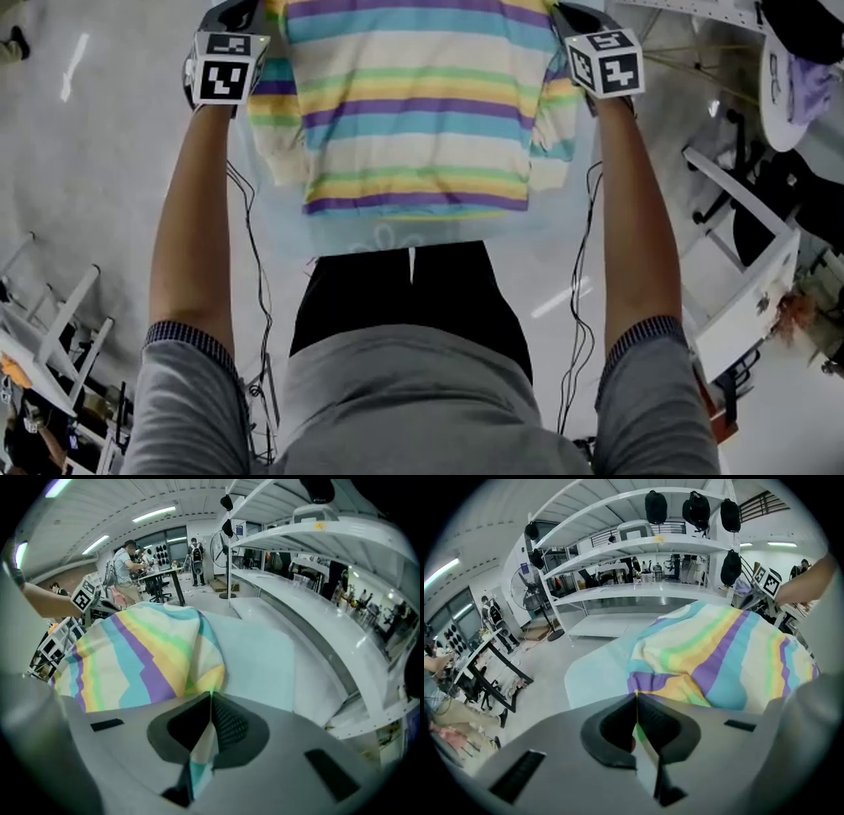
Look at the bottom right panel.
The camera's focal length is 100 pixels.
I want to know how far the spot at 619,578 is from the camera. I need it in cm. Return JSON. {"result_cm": 264.3}
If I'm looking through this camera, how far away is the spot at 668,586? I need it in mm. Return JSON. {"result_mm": 902}
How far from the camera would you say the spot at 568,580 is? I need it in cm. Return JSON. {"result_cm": 397.8}
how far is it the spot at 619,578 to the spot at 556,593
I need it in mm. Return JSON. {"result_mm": 3489}
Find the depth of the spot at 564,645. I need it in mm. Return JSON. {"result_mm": 1422}
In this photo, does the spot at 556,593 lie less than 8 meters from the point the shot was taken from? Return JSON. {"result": true}
